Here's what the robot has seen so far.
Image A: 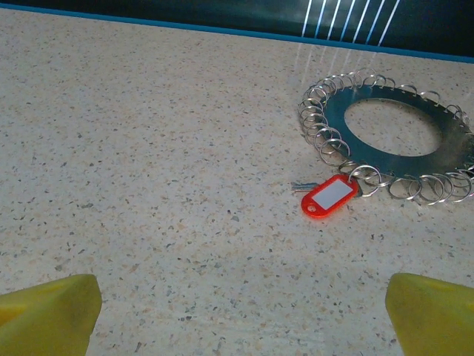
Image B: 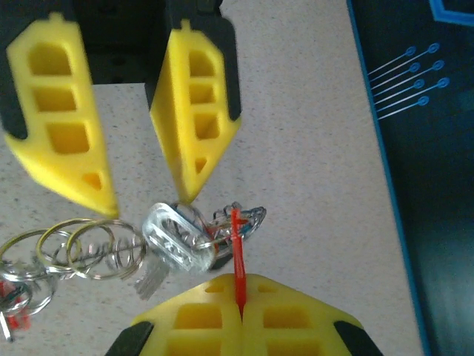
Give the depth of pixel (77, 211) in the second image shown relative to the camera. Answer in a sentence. That's 10.9 in.
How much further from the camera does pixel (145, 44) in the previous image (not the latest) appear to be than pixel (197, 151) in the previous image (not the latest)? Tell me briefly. Roughly 4.4 in farther from the camera.
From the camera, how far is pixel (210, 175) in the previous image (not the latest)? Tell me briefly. Estimated at 8.7 in.
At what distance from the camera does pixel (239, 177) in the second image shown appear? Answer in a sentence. Its depth is about 15.4 in.
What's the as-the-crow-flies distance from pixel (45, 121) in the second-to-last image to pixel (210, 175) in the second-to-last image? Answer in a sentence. I'd say 6.1 in.
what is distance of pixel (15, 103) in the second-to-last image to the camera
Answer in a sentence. It's roughly 10.3 in from the lens.
